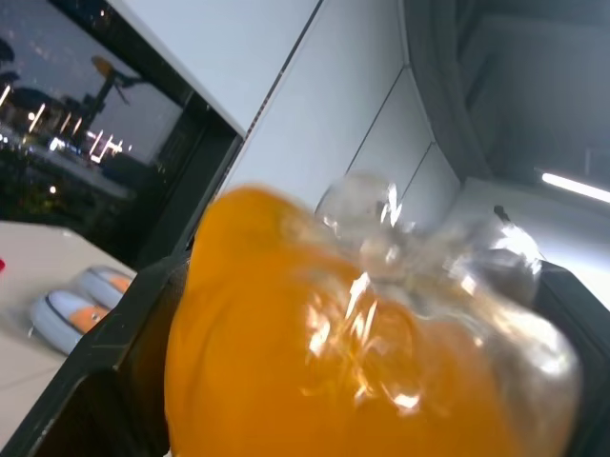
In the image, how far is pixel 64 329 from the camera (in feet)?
1.468

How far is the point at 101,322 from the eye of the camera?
6.4cm

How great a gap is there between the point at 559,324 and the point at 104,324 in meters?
0.080

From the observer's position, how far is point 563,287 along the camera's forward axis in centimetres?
6.9

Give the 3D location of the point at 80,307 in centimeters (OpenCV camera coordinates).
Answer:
(-28.2, 9.7, 46.9)

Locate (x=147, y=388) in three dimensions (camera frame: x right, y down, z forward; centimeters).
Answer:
(-2.6, 2.6, 6.2)

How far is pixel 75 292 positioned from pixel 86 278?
0.025 meters

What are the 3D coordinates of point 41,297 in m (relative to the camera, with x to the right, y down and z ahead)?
(-0.379, 0.097, 0.535)

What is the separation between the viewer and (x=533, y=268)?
0.242ft

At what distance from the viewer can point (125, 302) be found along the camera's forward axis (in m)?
0.066

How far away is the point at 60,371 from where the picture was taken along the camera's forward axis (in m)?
0.058

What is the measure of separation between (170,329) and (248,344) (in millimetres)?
17

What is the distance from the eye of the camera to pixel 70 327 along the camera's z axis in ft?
1.467

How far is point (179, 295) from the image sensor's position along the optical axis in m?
0.072

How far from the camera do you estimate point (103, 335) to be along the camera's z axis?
62 millimetres
